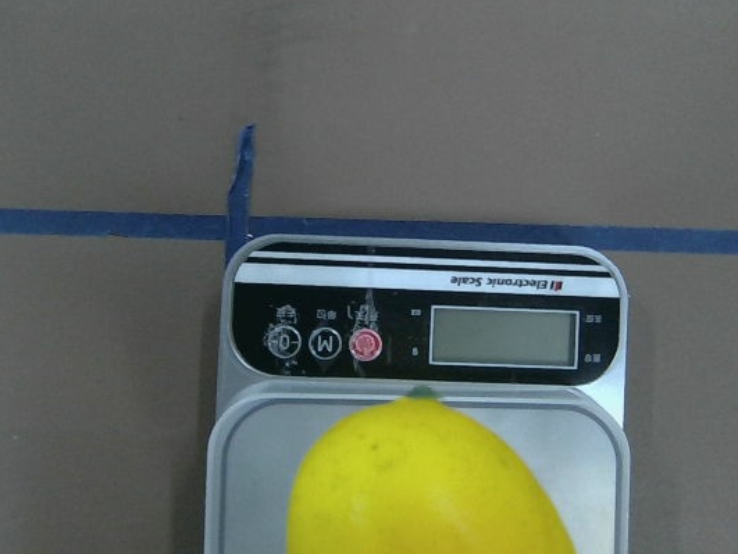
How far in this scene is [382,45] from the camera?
253 millimetres

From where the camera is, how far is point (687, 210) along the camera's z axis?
0.25 meters

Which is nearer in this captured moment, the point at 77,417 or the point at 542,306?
the point at 542,306

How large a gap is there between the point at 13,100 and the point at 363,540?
0.22 meters

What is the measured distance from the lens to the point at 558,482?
0.710 ft

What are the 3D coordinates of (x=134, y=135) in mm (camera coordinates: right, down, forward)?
(-91, -55, 254)

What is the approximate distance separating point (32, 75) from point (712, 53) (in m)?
0.27

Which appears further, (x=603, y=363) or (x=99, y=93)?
(x=99, y=93)

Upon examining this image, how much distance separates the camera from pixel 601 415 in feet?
0.71

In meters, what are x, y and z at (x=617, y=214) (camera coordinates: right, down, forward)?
(0.098, -0.025, 0.251)

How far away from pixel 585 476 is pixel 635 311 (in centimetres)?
7.1

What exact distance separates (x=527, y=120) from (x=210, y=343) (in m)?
0.15

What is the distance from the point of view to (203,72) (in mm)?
253

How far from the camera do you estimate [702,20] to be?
0.25 meters

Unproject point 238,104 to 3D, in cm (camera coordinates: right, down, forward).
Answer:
(-5.1, -6.7, 25.3)

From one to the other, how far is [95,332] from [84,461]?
0.05 meters

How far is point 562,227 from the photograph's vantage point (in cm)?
25.1

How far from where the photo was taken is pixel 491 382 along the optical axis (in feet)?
0.76

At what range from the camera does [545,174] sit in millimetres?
252

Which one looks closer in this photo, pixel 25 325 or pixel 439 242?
pixel 439 242

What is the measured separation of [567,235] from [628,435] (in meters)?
0.08
